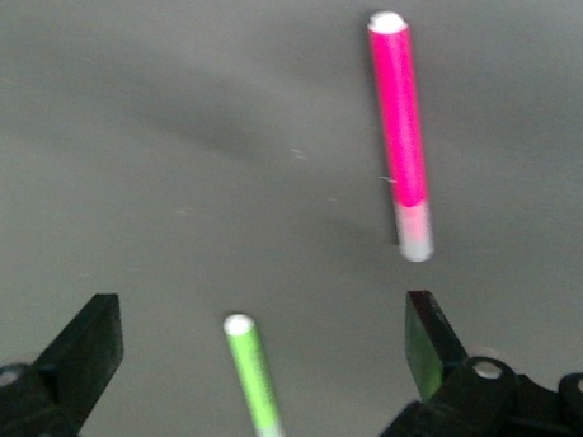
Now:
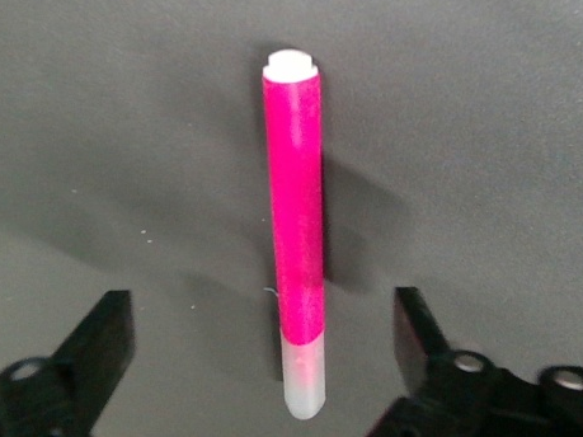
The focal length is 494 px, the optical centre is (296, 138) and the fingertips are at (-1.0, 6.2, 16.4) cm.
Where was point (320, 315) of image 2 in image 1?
[422, 189]
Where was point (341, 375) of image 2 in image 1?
[444, 235]
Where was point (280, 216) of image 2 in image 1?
[388, 127]
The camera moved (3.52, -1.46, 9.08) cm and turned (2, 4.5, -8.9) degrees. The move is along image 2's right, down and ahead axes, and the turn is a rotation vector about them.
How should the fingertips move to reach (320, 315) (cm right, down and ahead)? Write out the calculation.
Match in image 1: (422, 189)
Lens distortion: small
Corrected for the turn = (422, 189) rotated by (-2, -4.5, 8.9) degrees = (371, 221)
Shift in y = 221 − 315 = -94 px
Pixels from centre = 221 − 138 = 83 px
Depth = (focal length × move down − pixels from centre × move ahead) ÷ shift = (494 × (-1.46) − 83 × 9.08) ÷ (-94) = (-721.24 − 753.64) ÷ (-94) = -1474.88 ÷ (-94) = 15.7 cm
Right of the camera = (x − centre x) × depth ÷ focal length = (320 − 296) × 15.7 ÷ 494 = 0.8 cm
Down from the camera = (y − centre y) × depth ÷ focal length = (315 − 138) × 15.7 ÷ 494 = 5.6 cm
From the fingertips = (right, down, depth) − fingertips = (0.8, 5.6, 15.7) − (-1.0, 6.2, 16.4) = (1.8, -0.6, -0.7) cm
Between the fingers? yes
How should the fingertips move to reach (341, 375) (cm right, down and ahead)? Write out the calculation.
Match in image 1: (444, 235)
Lens distortion: small
Corrected for the turn = (444, 235) rotated by (-2, -4.5, 8.9) degrees = (386, 270)
Shift in y = 270 − 375 = -105 px
Pixels from centre = 270 − 138 = 132 px
Depth = (focal length × move down − pixels from centre × move ahead) ÷ shift = (494 × (-1.46) − 132 × 9.08) ÷ (-105) = (-721.24 − 1198.56) ÷ (-105) = -1919.8 ÷ (-105) = 18.3 cm
Right of the camera = (x − centre x) × depth ÷ focal length = (341 − 296) × 18.3 ÷ 494 = 1.7 cm
Down from the camera = (y − centre y) × depth ÷ focal length = (375 − 138) × 18.3 ÷ 494 = 8.8 cm
From the fingertips = (right, down, depth) − fingertips = (1.7, 8.8, 18.3) − (-1.0, 6.2, 16.4) = (2.7, 2.6, 1.9) cm
Between the fingers? no
